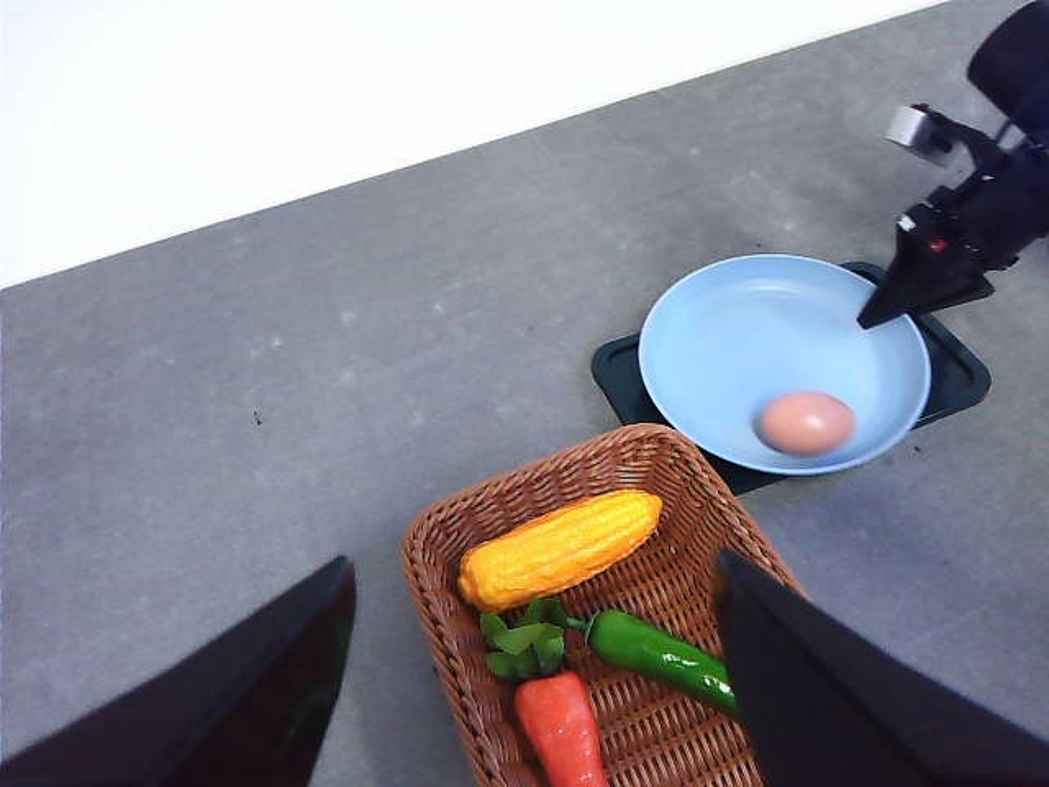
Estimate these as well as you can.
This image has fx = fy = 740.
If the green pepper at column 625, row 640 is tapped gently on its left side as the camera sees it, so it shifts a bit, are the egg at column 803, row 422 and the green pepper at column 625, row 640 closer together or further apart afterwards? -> closer together
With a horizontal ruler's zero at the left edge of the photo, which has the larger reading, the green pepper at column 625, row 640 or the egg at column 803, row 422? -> the egg
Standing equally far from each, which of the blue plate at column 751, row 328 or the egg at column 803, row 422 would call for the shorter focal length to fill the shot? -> the blue plate
